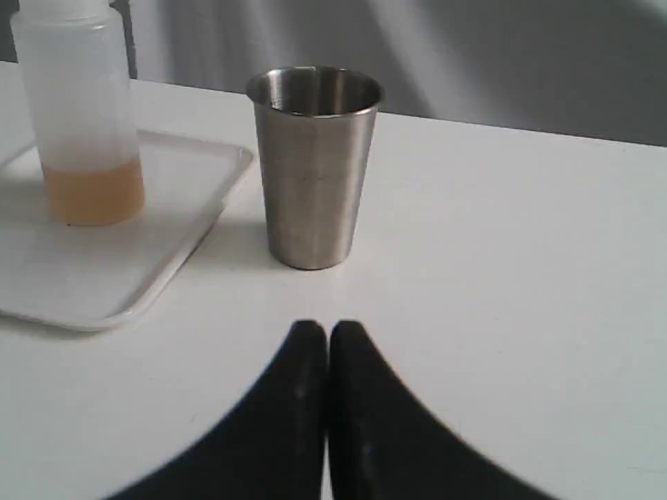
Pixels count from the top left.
Guess how far the spot at pixel (460, 85) is from the lens. Measure in mm. Answer in JSON. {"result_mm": 1289}
Tell me the distance from the viewpoint to the bottle seen at (81, 118). Measure in mm. Answer in JSON. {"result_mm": 426}
Compute the norm of the vector from the spot at pixel (553, 51) to the bottle seen at (81, 118). Measure in mm. Answer in JSON. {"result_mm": 1038}
If I'm looking through this camera, how far away is the cup seen at (312, 166) (mm)? Answer in JSON. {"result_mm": 409}
The spot at pixel (190, 32) — depth (mm)? Answer in JSON. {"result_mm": 1348}
how far is the cup seen at (312, 166) from the spot at pixel (190, 32) in real life
Measure in mm. Answer in JSON. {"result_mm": 1071}
